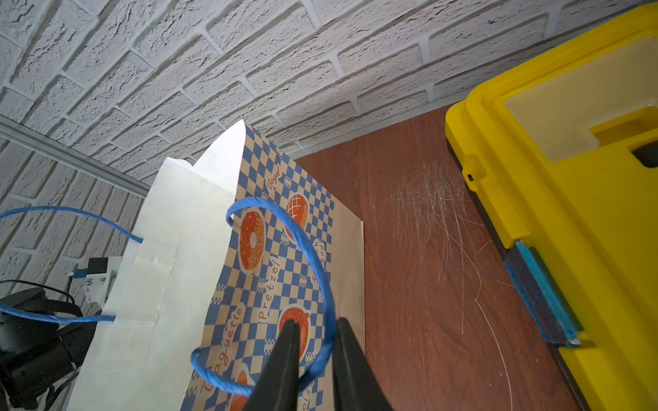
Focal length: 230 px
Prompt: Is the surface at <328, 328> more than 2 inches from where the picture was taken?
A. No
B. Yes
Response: B.

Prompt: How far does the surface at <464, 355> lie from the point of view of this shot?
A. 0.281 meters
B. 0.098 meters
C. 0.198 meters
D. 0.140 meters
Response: A.

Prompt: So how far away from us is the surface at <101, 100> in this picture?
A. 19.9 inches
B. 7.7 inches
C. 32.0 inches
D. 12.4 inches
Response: A.

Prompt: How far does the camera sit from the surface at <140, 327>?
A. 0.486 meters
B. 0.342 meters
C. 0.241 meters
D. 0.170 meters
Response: C.

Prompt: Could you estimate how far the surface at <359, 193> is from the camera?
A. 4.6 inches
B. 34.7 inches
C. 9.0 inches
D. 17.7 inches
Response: D.

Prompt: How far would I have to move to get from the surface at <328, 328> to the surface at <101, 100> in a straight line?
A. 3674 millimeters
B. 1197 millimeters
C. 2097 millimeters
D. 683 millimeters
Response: D.

